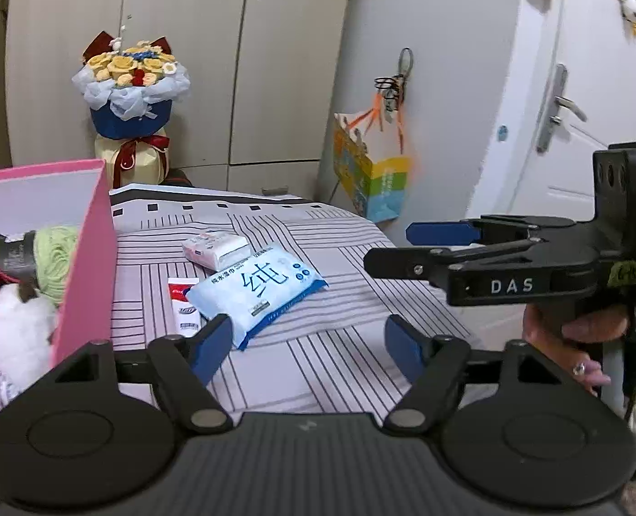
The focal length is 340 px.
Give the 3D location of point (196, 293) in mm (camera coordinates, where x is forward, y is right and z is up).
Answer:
(307, -115, -35)

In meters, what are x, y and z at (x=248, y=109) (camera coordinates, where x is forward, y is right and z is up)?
(0.967, -0.213, 0.461)

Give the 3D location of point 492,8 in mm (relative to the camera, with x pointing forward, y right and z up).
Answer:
(486, 370, 507)

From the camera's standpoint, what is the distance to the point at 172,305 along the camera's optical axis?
11.73 inches

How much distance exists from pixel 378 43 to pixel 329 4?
8.90 inches

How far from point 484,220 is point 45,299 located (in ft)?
1.103

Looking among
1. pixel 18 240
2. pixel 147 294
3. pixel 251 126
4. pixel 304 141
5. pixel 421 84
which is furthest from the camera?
pixel 304 141

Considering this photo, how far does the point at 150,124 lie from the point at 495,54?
2.466 ft

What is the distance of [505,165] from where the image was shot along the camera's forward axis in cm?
63.5

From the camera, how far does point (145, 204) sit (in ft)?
1.473

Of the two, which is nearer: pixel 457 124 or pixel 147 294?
pixel 147 294

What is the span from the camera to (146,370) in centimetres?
8.1

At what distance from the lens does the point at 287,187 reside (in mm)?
1212

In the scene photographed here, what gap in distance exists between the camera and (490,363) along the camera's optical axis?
84 mm

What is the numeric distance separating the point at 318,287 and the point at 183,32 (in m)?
0.835

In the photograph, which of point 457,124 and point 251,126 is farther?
point 251,126

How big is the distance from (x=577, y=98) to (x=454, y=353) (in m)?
0.905

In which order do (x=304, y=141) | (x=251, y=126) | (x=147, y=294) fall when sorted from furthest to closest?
(x=304, y=141) → (x=251, y=126) → (x=147, y=294)

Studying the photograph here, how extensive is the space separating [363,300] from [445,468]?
13.01 inches

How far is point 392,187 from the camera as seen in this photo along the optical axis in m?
0.806

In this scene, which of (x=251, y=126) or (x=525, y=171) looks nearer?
(x=525, y=171)

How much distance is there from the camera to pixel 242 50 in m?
0.842

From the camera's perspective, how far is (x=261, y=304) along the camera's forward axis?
0.303 m
